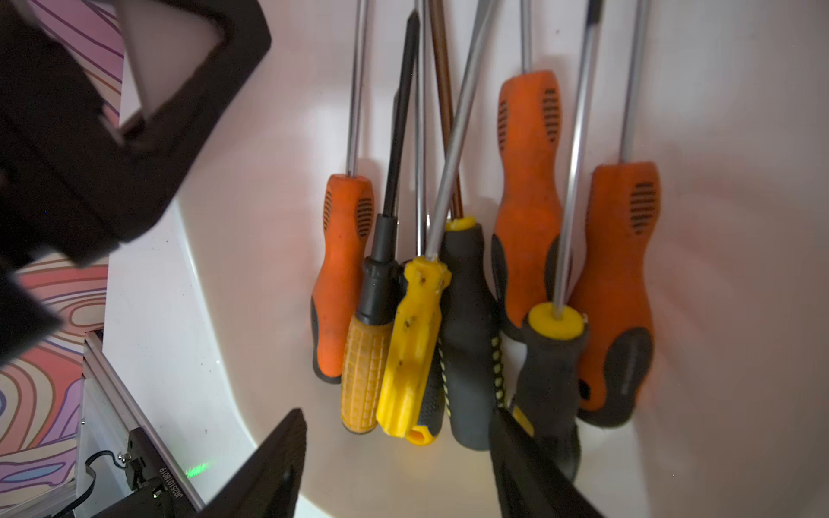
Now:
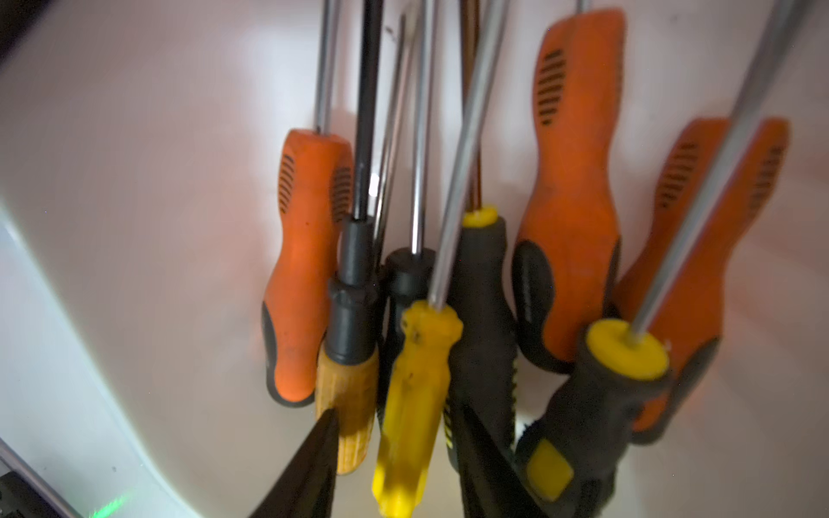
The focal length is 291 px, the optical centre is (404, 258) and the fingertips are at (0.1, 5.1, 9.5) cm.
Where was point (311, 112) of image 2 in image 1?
[344, 161]
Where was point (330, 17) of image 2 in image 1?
[356, 96]
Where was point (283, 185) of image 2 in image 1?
[325, 211]
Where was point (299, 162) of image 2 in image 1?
[335, 195]
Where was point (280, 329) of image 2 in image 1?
[321, 314]
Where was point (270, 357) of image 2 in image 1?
[314, 339]
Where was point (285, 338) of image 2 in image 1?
[324, 321]
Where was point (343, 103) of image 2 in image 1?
[366, 153]
